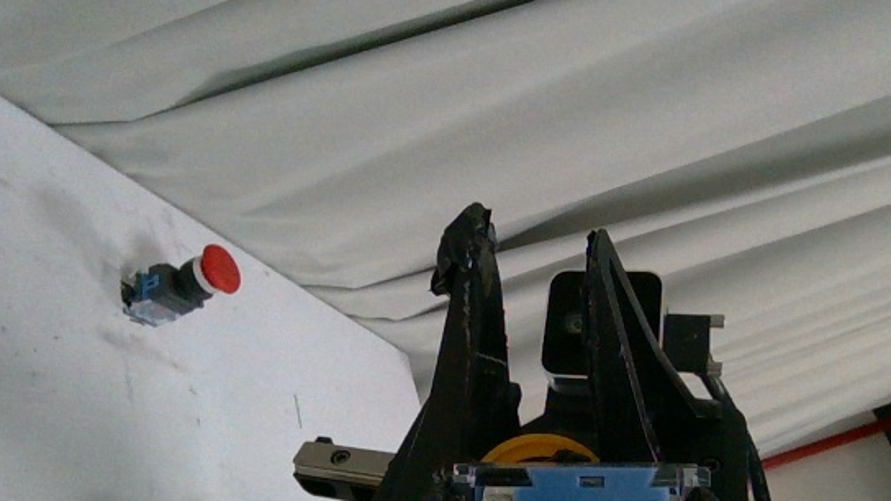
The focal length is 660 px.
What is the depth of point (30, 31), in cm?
37.0
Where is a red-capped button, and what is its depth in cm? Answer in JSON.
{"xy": [220, 269], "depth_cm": 47.5}
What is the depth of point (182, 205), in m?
0.57
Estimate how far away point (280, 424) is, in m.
0.61
